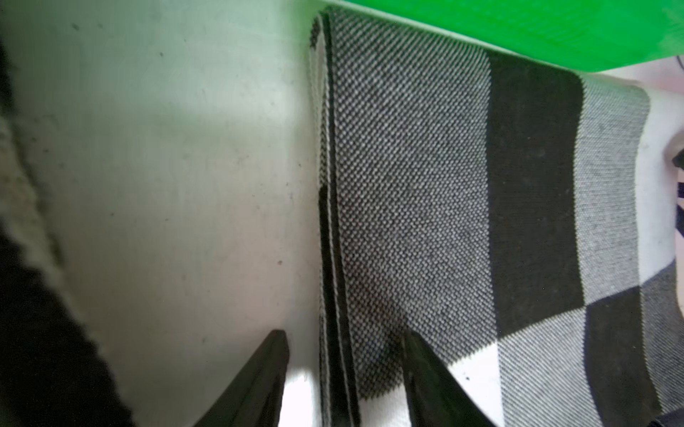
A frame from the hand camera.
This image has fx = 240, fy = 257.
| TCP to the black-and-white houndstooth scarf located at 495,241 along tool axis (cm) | 3.1 |
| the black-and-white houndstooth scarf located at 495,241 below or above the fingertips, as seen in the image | above |
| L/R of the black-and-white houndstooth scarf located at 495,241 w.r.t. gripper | right |
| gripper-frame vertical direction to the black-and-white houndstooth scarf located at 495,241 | up |
